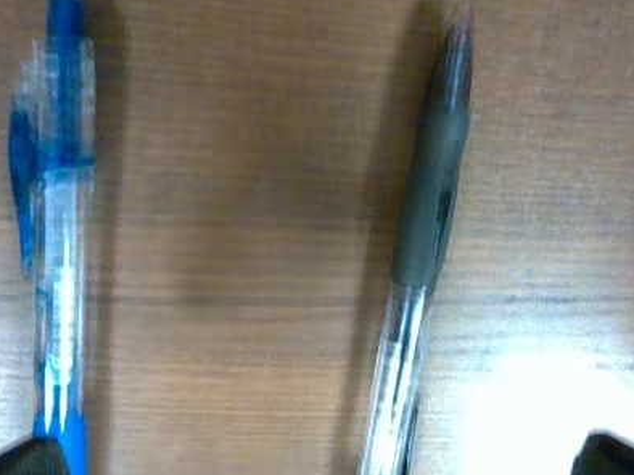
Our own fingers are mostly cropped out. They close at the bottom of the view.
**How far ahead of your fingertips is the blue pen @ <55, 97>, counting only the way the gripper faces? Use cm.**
Roughly 3.0cm

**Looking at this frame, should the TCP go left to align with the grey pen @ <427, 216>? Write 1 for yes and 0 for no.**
0

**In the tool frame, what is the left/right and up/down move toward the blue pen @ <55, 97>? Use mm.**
50mm left / 60mm up

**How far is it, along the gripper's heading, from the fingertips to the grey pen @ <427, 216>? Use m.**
Roughly 0.033m

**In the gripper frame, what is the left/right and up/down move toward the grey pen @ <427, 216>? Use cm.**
2.1cm right / 3.5cm up

